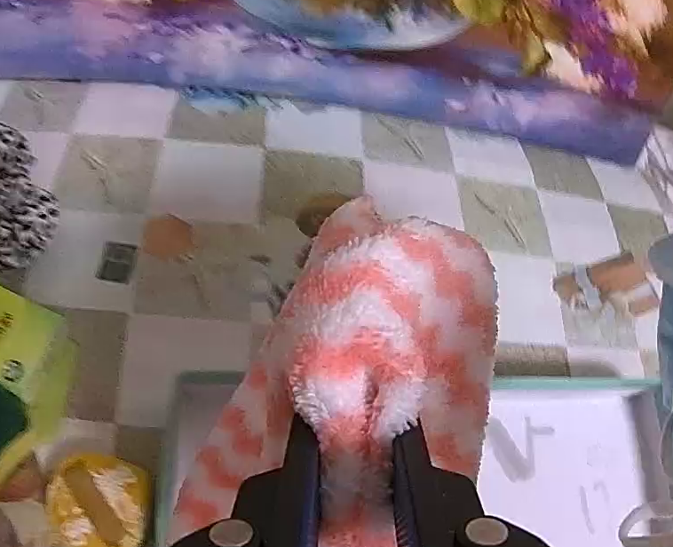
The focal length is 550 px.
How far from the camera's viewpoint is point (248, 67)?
0.360 m

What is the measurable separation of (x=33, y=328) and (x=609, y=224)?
39.9cm

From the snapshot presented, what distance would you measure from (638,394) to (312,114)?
0.299 metres

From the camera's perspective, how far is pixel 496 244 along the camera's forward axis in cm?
35.4

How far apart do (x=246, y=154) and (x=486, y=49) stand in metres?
0.186

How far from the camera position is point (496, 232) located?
0.359 metres

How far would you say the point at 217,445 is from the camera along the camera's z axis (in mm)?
136

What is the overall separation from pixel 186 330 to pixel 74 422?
0.258 ft

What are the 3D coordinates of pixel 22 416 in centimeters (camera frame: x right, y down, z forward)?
(-14.5, 6.5, 21.5)

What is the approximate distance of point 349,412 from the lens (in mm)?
112

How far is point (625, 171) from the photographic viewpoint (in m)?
0.430

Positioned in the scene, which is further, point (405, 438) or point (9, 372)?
point (9, 372)

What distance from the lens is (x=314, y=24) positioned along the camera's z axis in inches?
13.47

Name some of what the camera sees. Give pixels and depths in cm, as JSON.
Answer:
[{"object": "worktop", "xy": [209, 178], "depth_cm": 33.3}, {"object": "white tray", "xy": [545, 439], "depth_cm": 29.3}, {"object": "fluffy sock", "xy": [385, 328], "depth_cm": 11.7}]

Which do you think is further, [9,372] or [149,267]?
[149,267]

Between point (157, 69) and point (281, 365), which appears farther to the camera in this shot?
point (157, 69)

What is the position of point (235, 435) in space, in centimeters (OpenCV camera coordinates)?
(-2.6, 4.1, 13.4)

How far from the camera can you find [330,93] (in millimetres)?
380
